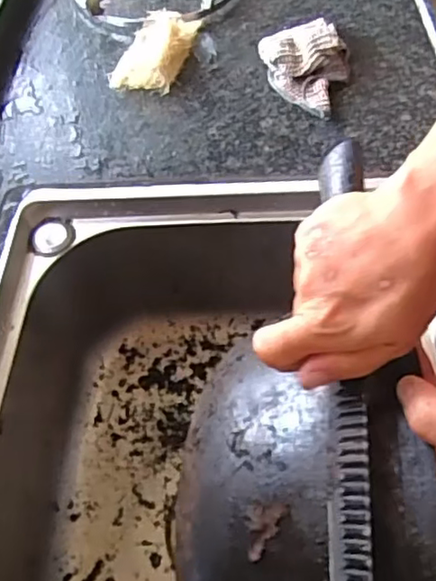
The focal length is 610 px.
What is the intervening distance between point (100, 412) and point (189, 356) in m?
0.108

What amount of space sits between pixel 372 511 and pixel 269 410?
81mm

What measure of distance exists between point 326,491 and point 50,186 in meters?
0.394

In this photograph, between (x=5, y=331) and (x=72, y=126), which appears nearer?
(x=5, y=331)

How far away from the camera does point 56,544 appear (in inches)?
24.20

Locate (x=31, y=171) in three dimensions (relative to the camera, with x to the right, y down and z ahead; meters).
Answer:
(-0.182, -0.118, 0.599)

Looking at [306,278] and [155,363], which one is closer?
[306,278]

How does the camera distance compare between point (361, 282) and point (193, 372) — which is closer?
point (361, 282)

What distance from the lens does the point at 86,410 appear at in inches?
26.62

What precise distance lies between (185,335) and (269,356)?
1.302 ft

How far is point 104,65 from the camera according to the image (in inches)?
27.03

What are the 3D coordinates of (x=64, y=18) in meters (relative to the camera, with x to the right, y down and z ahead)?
(-0.197, -0.347, 0.744)

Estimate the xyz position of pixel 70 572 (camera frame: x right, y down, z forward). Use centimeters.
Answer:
(-12.7, 24.0, 60.5)

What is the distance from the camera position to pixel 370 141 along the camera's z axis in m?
0.597

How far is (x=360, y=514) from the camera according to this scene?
0.305 metres

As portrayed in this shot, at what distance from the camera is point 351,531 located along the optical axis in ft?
1.010

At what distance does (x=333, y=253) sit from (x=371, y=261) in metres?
0.020

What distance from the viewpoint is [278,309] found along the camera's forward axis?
0.706 meters

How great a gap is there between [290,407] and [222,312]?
0.351 metres

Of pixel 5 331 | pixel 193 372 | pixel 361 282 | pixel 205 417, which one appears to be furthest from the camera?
pixel 193 372

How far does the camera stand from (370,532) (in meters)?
0.300

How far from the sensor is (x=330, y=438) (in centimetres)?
33.4

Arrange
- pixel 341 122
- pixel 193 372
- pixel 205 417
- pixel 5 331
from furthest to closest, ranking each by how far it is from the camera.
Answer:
pixel 193 372, pixel 341 122, pixel 5 331, pixel 205 417
